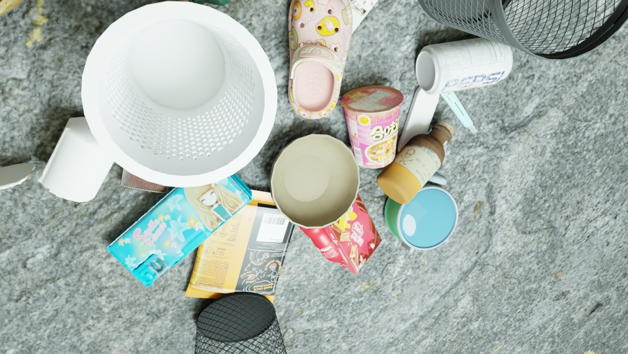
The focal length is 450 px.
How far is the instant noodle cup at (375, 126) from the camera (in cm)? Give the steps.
Endpoints: (371, 85), (371, 168)
True size ≈ 13.4 cm
Apparent size = 168 - 85 = 83 px
Distance = focal length × true size / apparent size = 450 × 13.4 / 83 = 72.7 cm
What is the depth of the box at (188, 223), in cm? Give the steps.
Endpoints: (127, 268), (236, 174)
True size ≈ 22.4 cm
Apparent size = √((236 - 127)² + (268 - 174)²) = 144 px
Distance = focal length × true size / apparent size = 450 × 22.4 / 144 = 70.0 cm
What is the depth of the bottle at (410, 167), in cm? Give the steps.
Endpoints: (451, 125), (387, 196)
True size ≈ 16.1 cm
Apparent size = √((451 - 387)² + (196 - 125)²) = 96 px
Distance = focal length × true size / apparent size = 450 × 16.1 / 96 = 75.5 cm
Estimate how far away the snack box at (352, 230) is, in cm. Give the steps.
Endpoints: (359, 195), (355, 273)
True size ≈ 14.0 cm
Apparent size = √((359 - 355)² + (273 - 195)²) = 78 px
Distance = focal length × true size / apparent size = 450 × 14.0 / 78 = 80.8 cm
